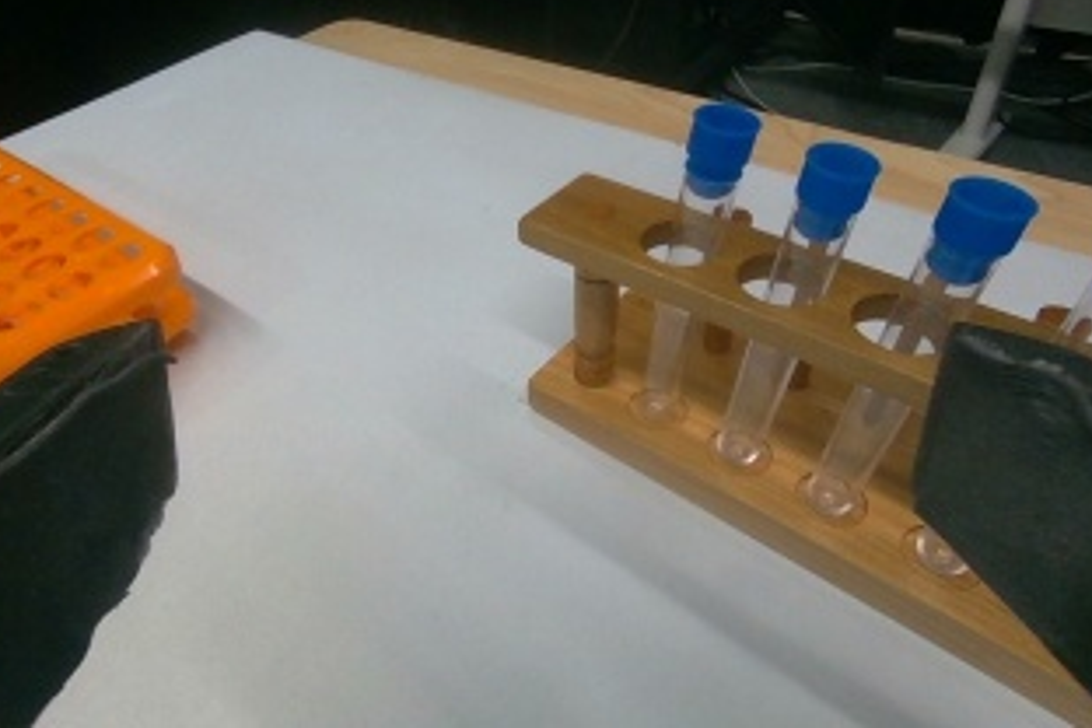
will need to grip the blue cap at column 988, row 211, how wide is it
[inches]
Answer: 0.6 in.
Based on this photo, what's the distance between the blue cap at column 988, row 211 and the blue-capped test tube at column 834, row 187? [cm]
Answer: 3.0 cm.
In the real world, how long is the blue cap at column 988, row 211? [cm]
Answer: 2.2 cm.
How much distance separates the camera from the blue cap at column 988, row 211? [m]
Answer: 0.152 m.
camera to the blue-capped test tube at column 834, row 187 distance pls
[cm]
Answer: 17.0 cm.
